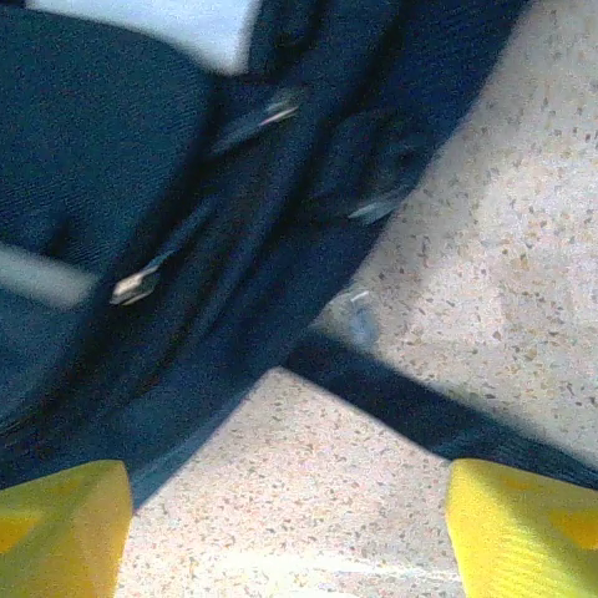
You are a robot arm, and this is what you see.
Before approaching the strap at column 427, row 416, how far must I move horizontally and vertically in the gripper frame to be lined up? Shift 2.3 in right and 2.3 in down.
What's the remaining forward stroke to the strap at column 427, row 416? The strap at column 427, row 416: 3.6 in.
